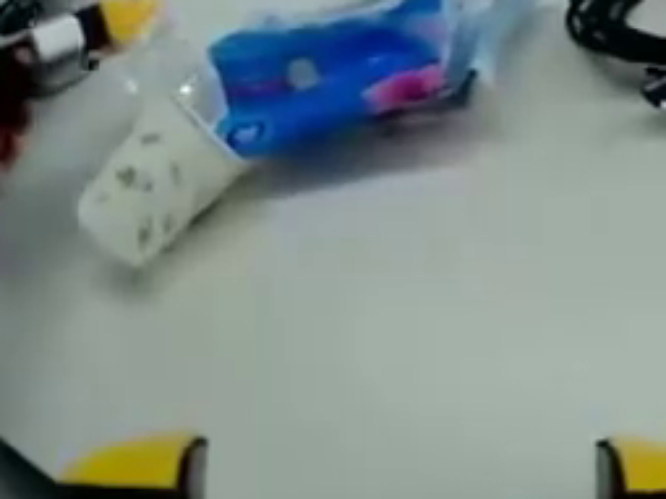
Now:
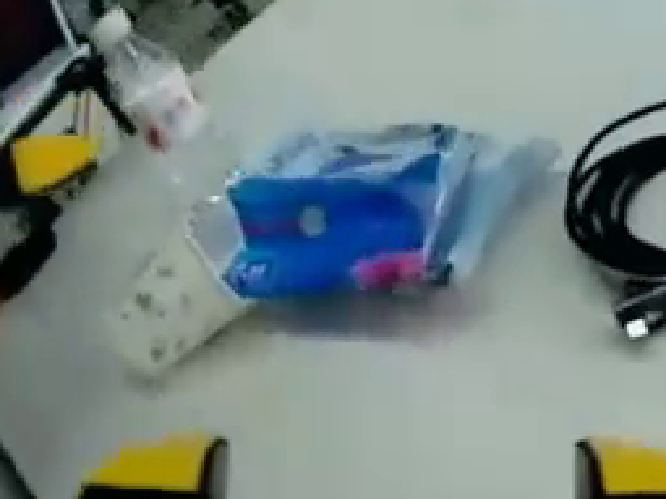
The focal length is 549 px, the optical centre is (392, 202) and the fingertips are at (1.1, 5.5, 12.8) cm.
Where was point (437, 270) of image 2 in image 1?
[457, 82]
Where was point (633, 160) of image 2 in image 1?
out of view
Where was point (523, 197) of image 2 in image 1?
[517, 33]
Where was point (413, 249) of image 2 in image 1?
[430, 65]
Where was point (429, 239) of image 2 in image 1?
[446, 53]
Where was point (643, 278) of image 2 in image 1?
[661, 67]
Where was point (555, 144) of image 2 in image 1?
out of view
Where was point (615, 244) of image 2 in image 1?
[623, 46]
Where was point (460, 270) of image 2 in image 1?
[484, 76]
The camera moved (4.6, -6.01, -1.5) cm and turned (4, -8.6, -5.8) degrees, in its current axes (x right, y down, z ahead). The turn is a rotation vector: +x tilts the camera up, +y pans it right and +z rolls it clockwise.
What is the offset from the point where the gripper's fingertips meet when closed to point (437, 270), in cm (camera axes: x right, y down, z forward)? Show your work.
In image 1: (457, 82)
Lens distortion: small
With the camera's turn undone = (457, 82) rotated by (-4, 8.6, 5.8) degrees = (551, 130)
Parallax in y = 130 - 270 = -140 px
Pixels from centre = 130 - 202 = -72 px
Depth = (focal length * move down - pixels from centre * move ahead) / parallax = (549 * (-6.01) - (-72) * (-1.5)) / (-140) = (-3299.49 - 108) / (-140) = -3407.49 / (-140) = 24.3 cm
Right of the camera = (x - centre x) * depth / focal length = (437 - 392) * 24.3 / 549 = 2.0 cm
Down from the camera = (y - centre y) * depth / focal length = (270 - 202) * 24.3 / 549 = 3.0 cm
From the fingertips = (right, down, depth) - fingertips = (2.0, 3.0, 24.3) - (1.1, 5.5, 12.8) = (0.9, -2.5, 11.5) cm
Between the fingers? no
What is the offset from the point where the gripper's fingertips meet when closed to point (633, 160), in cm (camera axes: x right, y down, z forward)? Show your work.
In image 1: out of view, so can't triangulate
Depth by eye ~ 25.7 cm
Right of the camera ~ 12.1 cm
Down from the camera ~ -2.1 cm
From the fingertips = (right, down, depth) - fingertips = (12.1, -2.1, 25.7) - (1.1, 5.5, 12.8) = (11.0, -7.6, 12.9) cm
Between the fingers? no
